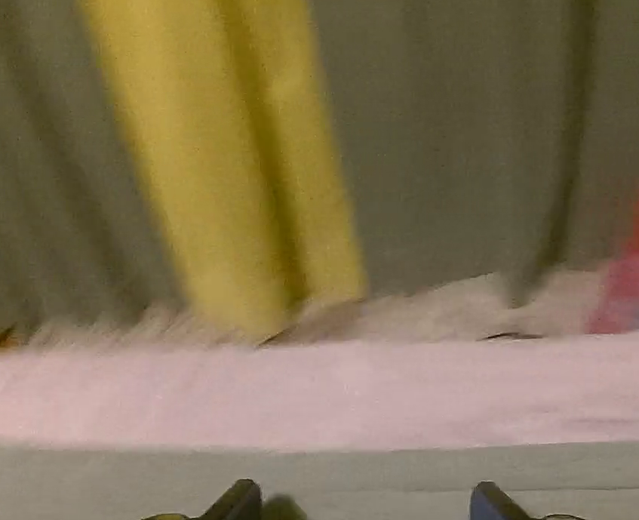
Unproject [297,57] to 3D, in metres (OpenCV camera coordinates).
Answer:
(-0.035, -0.298, 0.784)

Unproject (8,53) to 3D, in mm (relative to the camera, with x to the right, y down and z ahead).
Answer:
(-541, -379, 824)

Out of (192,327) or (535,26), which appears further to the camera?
(192,327)

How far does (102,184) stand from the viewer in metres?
0.947

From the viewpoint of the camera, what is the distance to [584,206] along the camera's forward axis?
84.0cm

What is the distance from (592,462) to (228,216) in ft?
2.702

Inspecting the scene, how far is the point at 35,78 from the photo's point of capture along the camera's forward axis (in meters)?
0.847

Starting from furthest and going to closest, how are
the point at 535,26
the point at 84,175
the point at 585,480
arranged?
the point at 84,175 > the point at 535,26 > the point at 585,480

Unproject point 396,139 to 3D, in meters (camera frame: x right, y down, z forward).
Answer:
(0.113, -0.184, 0.829)

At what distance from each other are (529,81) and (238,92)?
0.425 metres

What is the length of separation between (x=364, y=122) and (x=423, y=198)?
15.5 cm

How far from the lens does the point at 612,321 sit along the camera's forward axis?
0.581 meters

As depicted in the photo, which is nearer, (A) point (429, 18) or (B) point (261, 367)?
(B) point (261, 367)

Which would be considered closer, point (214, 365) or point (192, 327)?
point (214, 365)

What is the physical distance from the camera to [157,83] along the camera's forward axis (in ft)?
2.680

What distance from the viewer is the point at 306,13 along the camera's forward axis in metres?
0.748

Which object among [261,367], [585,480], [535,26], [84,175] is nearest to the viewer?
[585,480]

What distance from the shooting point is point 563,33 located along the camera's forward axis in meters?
0.697

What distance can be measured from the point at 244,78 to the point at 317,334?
1.448ft

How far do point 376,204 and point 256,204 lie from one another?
0.644 ft

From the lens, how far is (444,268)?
94.0cm

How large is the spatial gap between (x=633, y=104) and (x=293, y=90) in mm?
513

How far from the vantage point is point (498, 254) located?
90.4 cm
